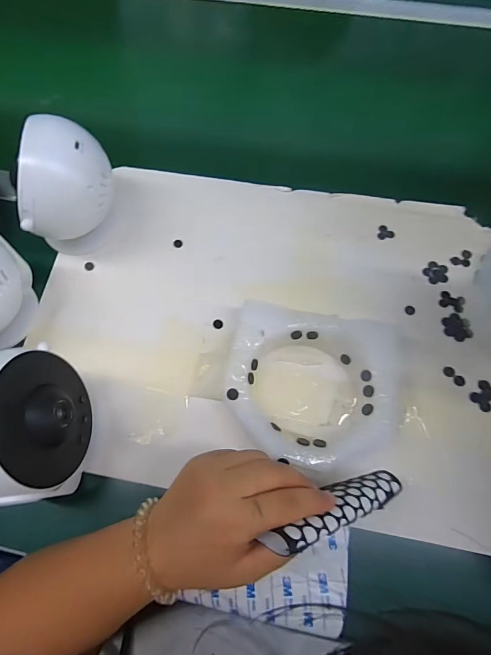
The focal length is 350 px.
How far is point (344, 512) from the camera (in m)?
0.22
